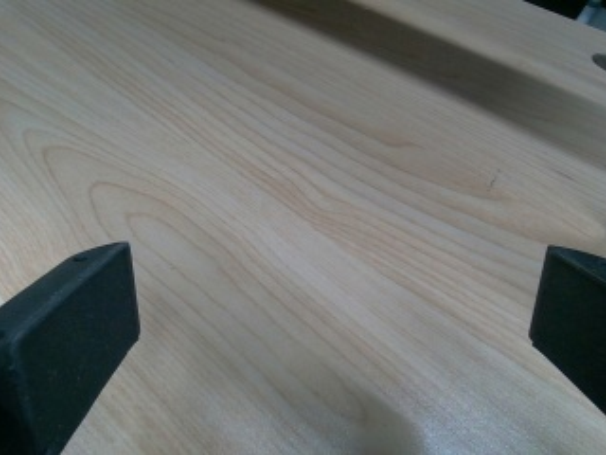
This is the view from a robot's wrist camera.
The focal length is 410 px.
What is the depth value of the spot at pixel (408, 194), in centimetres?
Somewhere near 25.1 centimetres.

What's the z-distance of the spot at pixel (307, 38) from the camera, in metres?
Approximately 0.383 metres.

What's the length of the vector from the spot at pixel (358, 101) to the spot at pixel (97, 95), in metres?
I get 0.185 metres.

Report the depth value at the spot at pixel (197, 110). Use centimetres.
Looks like 27.3 centimetres.

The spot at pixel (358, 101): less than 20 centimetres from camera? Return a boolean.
false

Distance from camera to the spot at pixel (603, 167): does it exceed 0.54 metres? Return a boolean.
false

